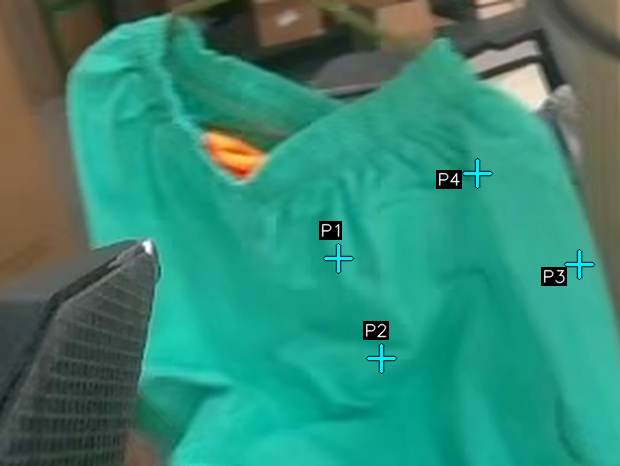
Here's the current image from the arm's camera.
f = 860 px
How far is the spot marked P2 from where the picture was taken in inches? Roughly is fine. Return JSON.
{"estimate_in": 17}
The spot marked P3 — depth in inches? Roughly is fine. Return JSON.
{"estimate_in": 14}
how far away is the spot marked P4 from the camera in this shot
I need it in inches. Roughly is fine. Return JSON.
{"estimate_in": 14}
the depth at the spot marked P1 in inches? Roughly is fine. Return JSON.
{"estimate_in": 16}
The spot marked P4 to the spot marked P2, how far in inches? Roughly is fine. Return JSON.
{"estimate_in": 5}
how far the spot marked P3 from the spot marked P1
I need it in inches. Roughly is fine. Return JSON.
{"estimate_in": 5}
